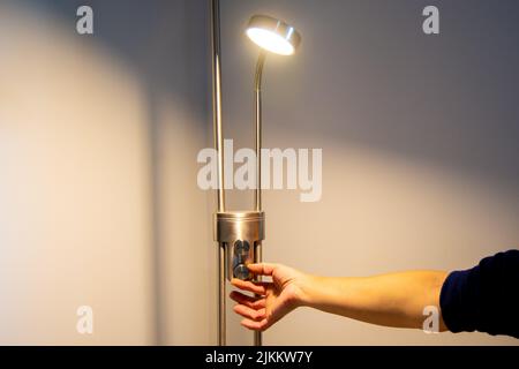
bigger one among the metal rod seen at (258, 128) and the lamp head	metal rod
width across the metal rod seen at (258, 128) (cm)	1.2
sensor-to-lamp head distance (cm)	94.0
